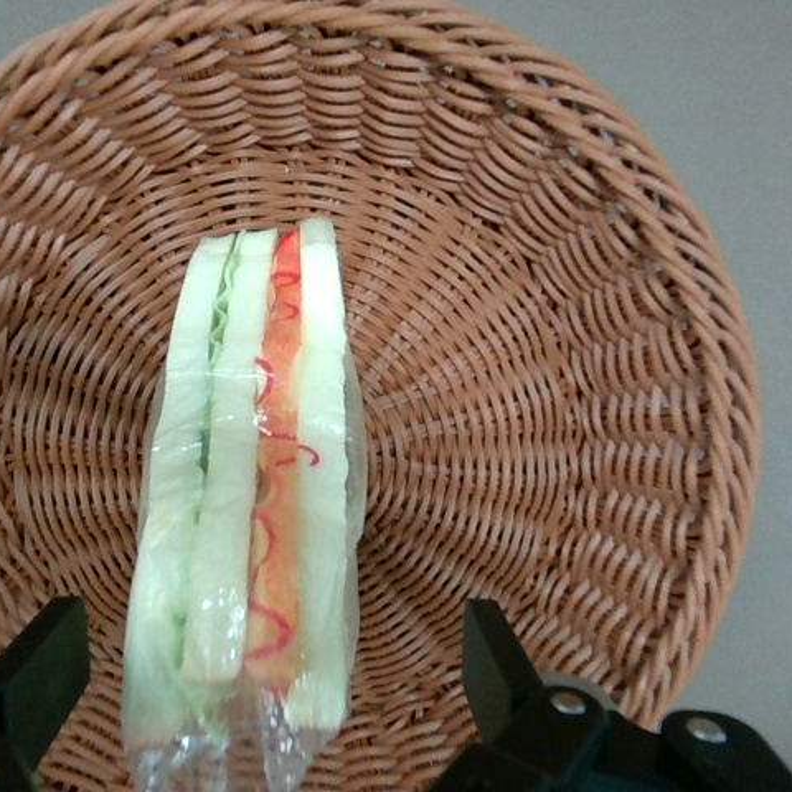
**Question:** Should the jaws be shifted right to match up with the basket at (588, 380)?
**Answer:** Yes.

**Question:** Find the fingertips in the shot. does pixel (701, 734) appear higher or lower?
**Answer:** Lower.

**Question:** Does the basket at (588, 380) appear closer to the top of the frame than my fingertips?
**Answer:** Yes.

